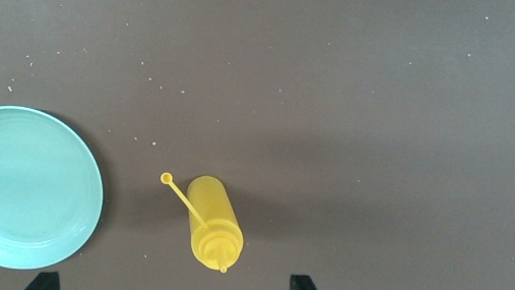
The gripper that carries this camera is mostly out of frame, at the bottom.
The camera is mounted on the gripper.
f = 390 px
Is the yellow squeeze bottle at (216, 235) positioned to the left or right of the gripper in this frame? Right
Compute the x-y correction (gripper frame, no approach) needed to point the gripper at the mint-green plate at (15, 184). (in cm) Left: 21.5 centimeters, down: 3.0 centimeters
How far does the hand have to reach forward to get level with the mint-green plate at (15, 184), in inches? 12.2 inches
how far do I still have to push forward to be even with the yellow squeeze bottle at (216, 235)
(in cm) 17.5 centimeters
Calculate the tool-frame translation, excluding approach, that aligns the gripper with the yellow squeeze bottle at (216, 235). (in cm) Right: 2.3 centimeters, down: 4.4 centimeters
